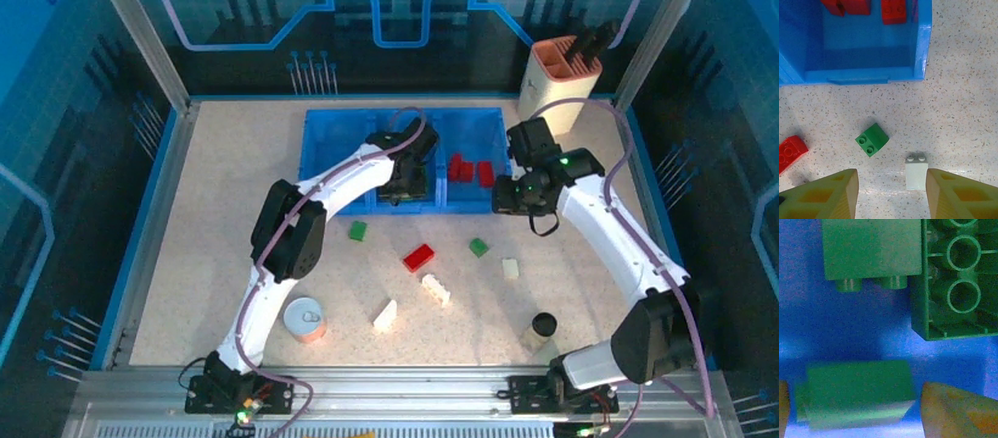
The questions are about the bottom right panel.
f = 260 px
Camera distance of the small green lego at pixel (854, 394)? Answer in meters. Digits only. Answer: 0.091
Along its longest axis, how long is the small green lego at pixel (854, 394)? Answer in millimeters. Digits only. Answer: 45
